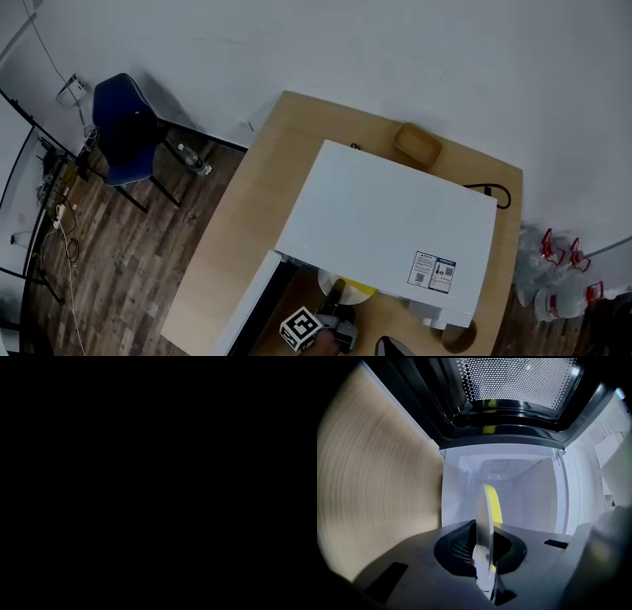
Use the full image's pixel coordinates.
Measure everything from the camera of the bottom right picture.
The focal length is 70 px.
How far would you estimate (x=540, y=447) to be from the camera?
0.273 feet

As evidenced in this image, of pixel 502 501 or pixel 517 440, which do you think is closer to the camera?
pixel 517 440

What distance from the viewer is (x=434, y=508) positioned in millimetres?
110

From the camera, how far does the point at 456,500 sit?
0.374ft

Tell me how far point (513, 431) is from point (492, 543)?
5.24 inches

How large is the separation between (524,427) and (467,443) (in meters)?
0.078

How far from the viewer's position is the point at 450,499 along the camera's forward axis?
0.113 metres

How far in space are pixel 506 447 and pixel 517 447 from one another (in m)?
0.017

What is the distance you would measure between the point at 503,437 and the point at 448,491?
0.112 meters

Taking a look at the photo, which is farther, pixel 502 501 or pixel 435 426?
pixel 502 501

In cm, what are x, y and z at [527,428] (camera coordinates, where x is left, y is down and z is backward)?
(-6.4, -6.8, -6.7)

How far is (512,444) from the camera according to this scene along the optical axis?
9.1 centimetres

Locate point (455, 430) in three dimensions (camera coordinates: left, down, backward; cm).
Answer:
(2.6, -6.7, -8.1)

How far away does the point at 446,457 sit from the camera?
0.118 meters

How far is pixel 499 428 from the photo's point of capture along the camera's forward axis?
76 millimetres

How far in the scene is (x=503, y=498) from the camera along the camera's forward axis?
297 mm

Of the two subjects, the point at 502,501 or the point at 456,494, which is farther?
the point at 502,501
